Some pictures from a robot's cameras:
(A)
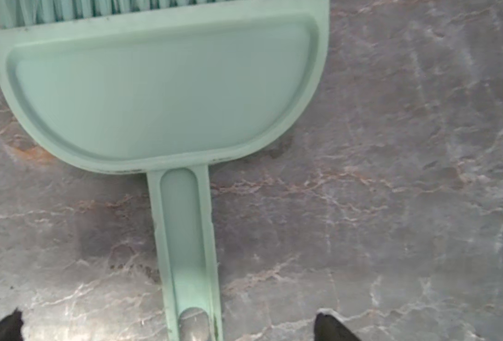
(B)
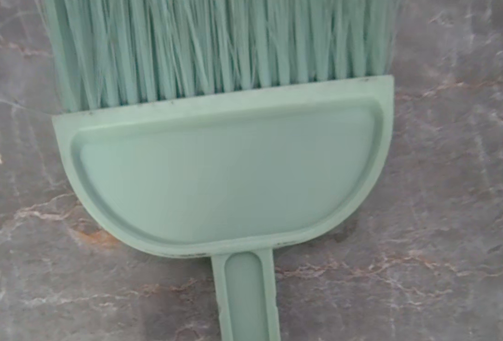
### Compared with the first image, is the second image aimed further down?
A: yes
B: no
B: no

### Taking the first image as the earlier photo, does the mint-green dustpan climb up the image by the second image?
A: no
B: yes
A: no

